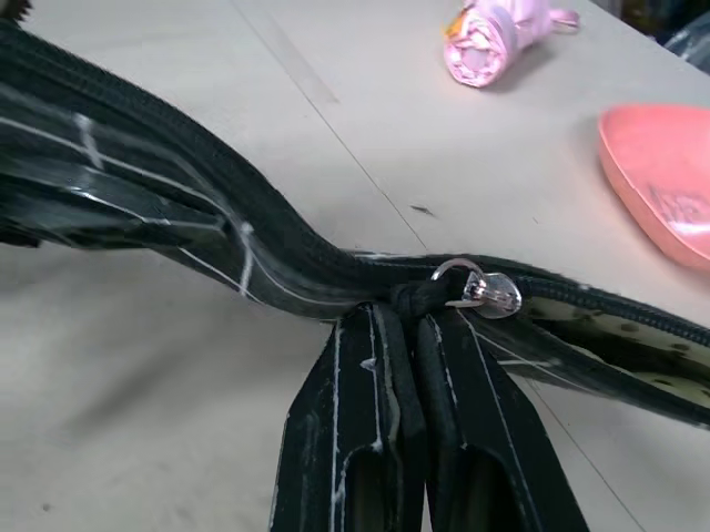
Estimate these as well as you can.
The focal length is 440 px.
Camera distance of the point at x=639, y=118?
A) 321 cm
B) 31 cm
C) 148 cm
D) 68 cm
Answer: B)
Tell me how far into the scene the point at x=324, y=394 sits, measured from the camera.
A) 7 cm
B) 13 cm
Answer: A)
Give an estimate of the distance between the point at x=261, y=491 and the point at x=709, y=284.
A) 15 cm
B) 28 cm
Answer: B)
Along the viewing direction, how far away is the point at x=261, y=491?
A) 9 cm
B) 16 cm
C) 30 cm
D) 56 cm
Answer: B)
